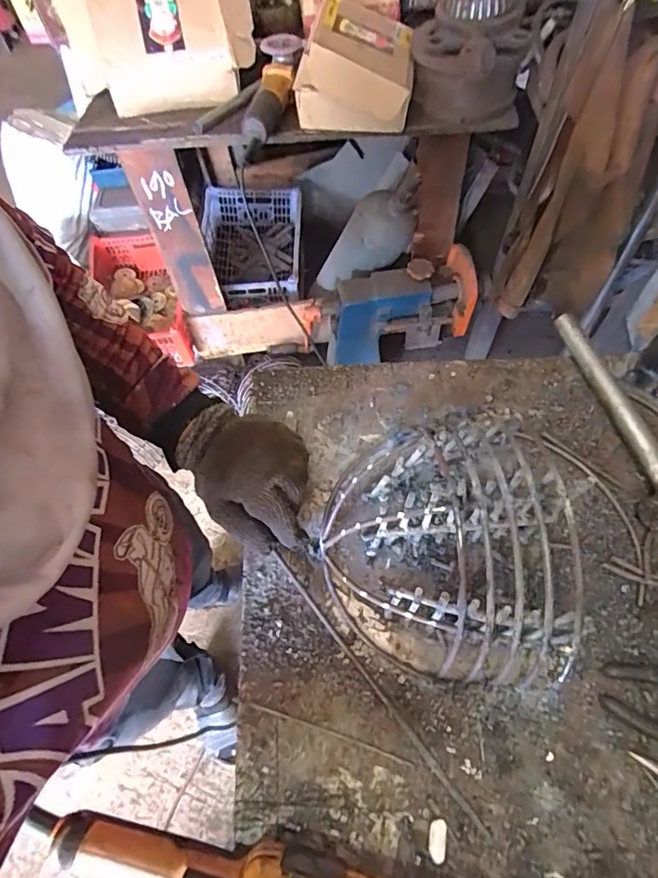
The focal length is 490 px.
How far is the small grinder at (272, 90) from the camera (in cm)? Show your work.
Edge pixels: (277, 34), (247, 161)
Actual size: about 26.0 cm
Apparent size = sqrt((277 - 247)^2 + (161 - 34)^2) = 130 px
Depth = focal length * actual size / apparent size = 490 * 26.0 / 130 = 98.0 cm
